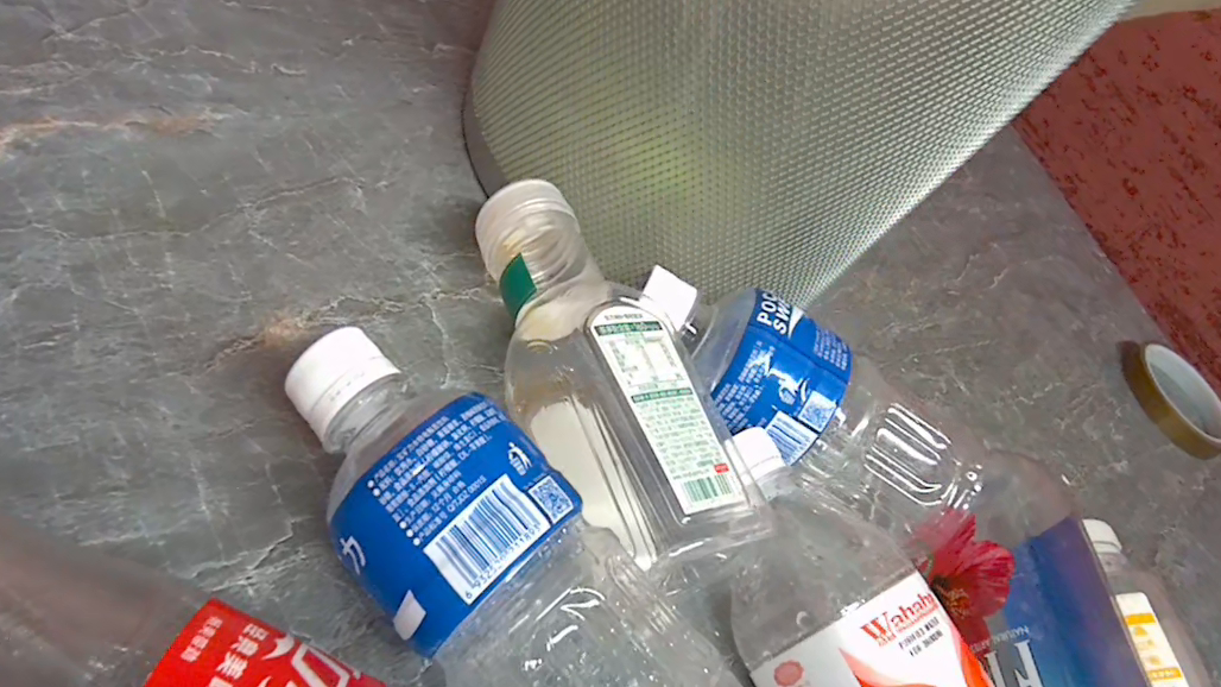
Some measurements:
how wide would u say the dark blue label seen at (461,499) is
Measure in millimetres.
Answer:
Around 59 mm, I'd say.
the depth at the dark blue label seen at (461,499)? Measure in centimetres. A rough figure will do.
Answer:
21 cm or so.
